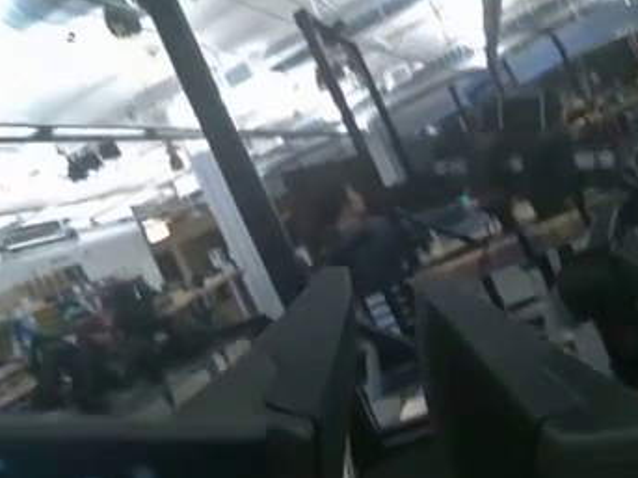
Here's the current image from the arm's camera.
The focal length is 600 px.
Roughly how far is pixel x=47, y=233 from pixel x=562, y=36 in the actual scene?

4.49 m

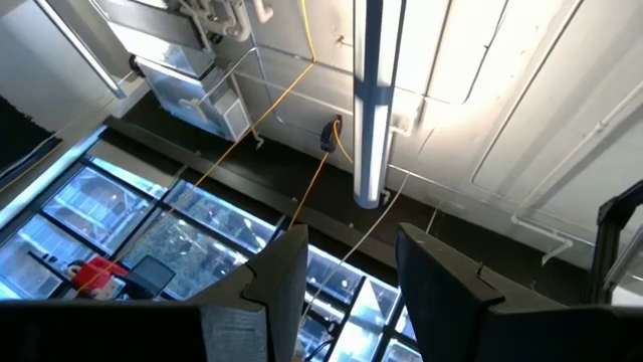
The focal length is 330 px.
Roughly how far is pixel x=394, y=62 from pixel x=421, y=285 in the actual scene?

1.49 m

